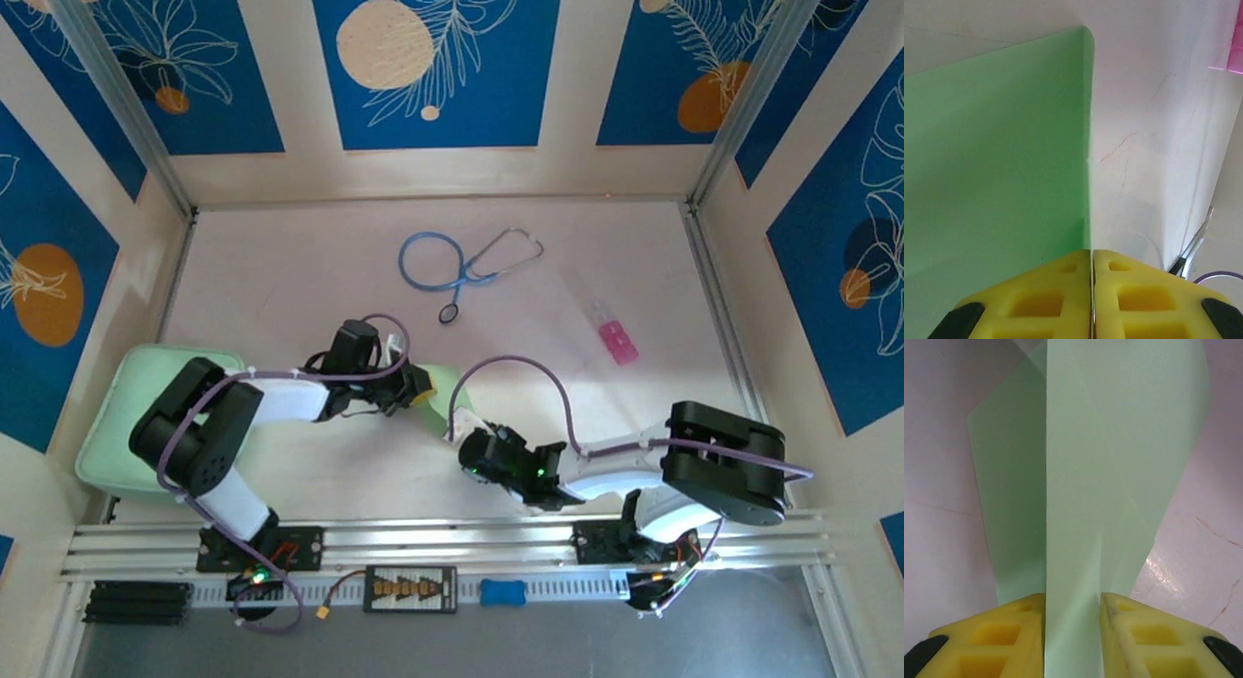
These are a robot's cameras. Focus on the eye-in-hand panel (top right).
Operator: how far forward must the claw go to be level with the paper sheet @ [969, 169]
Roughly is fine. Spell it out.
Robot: nineteen millimetres
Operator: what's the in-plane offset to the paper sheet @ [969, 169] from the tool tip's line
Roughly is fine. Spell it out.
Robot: left: thirty-eight millimetres, up: twenty millimetres
